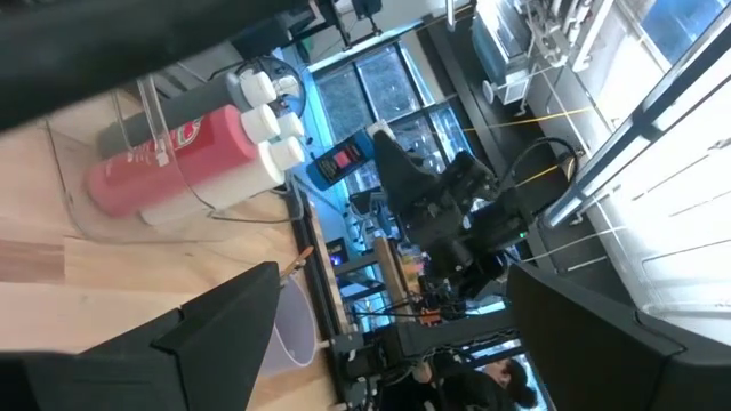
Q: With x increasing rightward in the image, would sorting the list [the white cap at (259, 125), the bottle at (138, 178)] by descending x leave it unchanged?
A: yes
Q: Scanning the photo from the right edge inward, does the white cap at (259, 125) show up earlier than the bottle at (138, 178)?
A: yes
